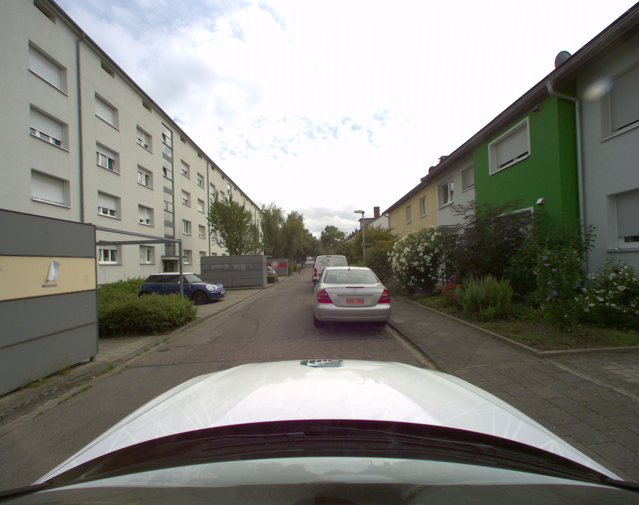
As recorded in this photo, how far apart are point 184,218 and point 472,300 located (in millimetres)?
25172

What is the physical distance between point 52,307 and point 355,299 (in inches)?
193

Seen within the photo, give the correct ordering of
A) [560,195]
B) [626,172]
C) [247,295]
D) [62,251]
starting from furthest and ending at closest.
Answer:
[247,295], [560,195], [626,172], [62,251]

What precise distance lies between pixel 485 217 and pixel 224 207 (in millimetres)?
19673

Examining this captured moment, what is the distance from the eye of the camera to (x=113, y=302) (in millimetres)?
6058

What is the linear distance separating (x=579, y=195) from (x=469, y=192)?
5070mm

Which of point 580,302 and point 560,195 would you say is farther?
point 560,195

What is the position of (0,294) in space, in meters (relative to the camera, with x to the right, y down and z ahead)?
(-3.82, 0.50, 3.11)

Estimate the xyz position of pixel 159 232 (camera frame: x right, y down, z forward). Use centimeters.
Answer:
(-1261, -155, 2058)

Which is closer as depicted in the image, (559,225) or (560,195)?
(559,225)

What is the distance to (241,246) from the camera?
2370cm

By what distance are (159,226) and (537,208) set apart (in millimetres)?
22972

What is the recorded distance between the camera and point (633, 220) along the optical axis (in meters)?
6.00

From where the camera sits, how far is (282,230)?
48.9 m

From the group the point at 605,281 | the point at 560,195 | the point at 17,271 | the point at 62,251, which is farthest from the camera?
the point at 560,195

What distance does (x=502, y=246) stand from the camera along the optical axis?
7.05m

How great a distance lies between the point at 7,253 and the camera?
10.5ft

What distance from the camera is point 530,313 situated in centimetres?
568

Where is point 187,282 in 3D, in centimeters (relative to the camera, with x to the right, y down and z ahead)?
(-592, 135, 1170)

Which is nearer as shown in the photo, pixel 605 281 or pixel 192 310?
pixel 605 281

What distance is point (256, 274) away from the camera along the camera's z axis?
19.1m

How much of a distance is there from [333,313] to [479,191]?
27.7ft

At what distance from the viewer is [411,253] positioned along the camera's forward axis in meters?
9.42
